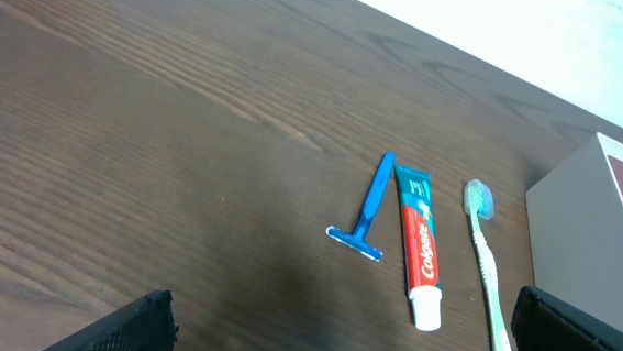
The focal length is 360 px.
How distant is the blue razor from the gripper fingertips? About 16.7cm.
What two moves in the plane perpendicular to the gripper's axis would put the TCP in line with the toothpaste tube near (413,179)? Right by 6.8cm; down by 6.5cm.
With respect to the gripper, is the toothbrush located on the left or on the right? Right.
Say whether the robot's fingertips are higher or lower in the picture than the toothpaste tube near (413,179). Lower.
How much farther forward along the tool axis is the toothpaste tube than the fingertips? About 21.5cm.
